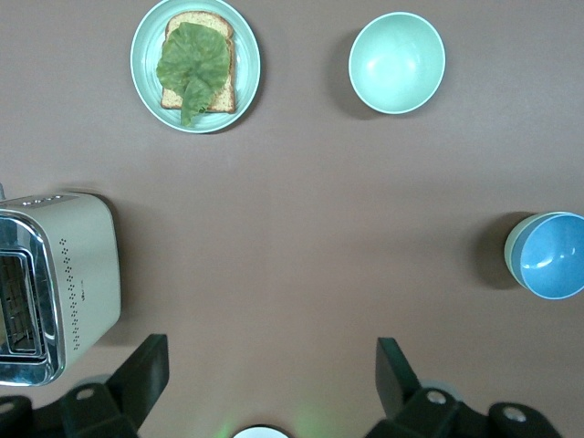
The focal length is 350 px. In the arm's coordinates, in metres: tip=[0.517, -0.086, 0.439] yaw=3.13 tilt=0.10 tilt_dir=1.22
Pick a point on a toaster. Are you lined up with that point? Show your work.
Toaster: pixel (59, 266)
Going straight down, the gripper lands at: (297, 211)
Gap right in the picture ≈ -0.315 m
Gap up in the picture ≈ -0.048 m
Picture right, in the arm's axes = (cos(yaw), sin(yaw)) = (cos(3.13), sin(3.13)) = (-1.000, 0.012)
Picture up, in the arm's axes = (-sin(yaw), cos(yaw)) = (-0.012, -1.000)
Move = gap right × picture right + gap up × picture up = -0.315 × (-1.000, 0.012) + (-0.048) × (-0.012, -1.000) = (0.316, 0.044) m
Target = tip + move = (0.517, -0.086) + (0.316, 0.044) = (0.833, -0.042) m
Length of the move = √(0.316² + 0.044²) = 0.319 m
Lined up (within 0.02 m)? 0.319 ≥ 0.02, so no
